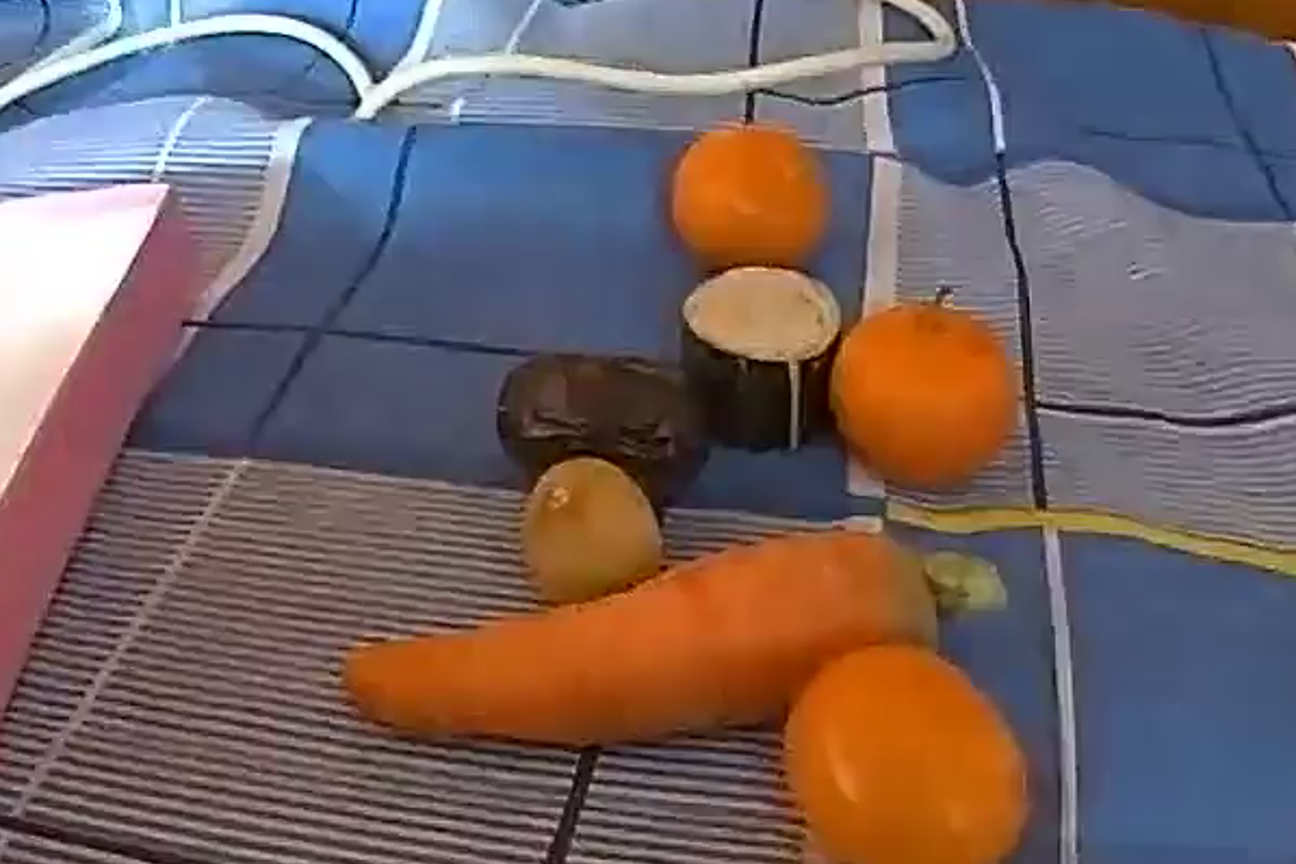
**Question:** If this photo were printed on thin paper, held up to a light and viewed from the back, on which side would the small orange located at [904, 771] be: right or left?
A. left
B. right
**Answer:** A.

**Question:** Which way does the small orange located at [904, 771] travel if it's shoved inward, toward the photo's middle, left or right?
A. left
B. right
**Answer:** A.

